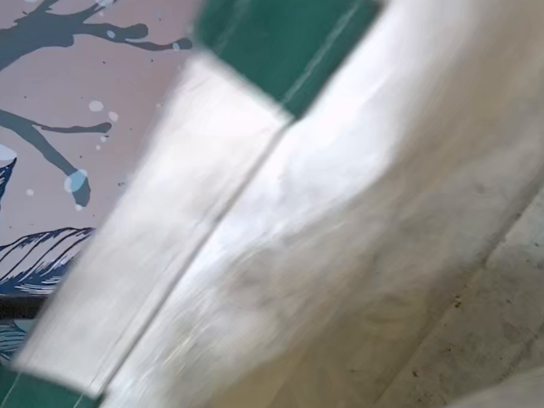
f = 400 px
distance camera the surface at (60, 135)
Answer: 508mm
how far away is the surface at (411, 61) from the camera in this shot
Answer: 79mm
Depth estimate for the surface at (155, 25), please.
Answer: 535mm
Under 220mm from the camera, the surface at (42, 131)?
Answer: no
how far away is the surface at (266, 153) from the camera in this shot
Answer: 106mm
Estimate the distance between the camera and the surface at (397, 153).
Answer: 91mm
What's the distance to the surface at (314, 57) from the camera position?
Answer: 95mm
